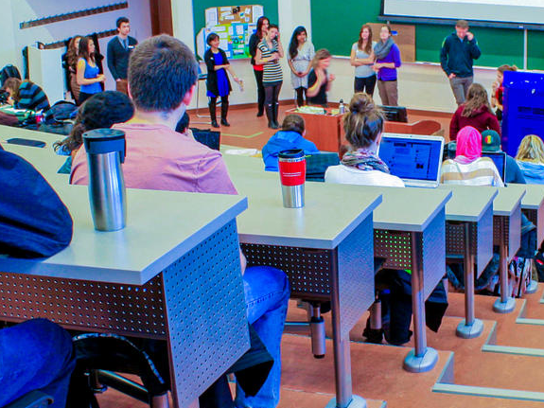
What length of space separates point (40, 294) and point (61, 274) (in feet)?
1.56

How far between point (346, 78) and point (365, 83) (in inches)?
44.0

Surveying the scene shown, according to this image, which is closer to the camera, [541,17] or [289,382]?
[289,382]

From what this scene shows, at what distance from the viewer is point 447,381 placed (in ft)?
13.0

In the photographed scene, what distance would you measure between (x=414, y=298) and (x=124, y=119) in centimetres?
145

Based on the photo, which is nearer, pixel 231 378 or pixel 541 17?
pixel 231 378

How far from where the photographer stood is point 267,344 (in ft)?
9.84

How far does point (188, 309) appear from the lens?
2.33 meters

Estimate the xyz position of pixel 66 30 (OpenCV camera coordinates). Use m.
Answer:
(-2.75, -2.34, 13.24)

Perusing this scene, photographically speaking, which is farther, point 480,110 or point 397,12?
point 397,12

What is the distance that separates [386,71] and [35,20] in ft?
14.9

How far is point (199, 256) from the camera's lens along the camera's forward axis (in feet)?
7.78

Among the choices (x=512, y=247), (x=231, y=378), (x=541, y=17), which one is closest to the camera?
(x=231, y=378)

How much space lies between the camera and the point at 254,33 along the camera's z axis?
42.6 feet

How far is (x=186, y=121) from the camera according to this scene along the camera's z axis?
3.14 m

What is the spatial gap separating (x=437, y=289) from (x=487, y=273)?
3.51 ft

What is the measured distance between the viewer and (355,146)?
14.2ft

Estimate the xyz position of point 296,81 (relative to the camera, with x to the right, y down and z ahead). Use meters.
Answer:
(0.35, -1.68, 13.07)

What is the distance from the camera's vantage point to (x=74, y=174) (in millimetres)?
2994

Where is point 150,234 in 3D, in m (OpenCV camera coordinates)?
(-0.27, 0.07, 2.20)

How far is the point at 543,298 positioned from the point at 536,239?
594 mm

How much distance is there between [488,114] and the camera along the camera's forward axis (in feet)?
26.8

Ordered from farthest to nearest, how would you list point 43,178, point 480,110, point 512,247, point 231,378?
point 480,110 > point 512,247 > point 231,378 > point 43,178
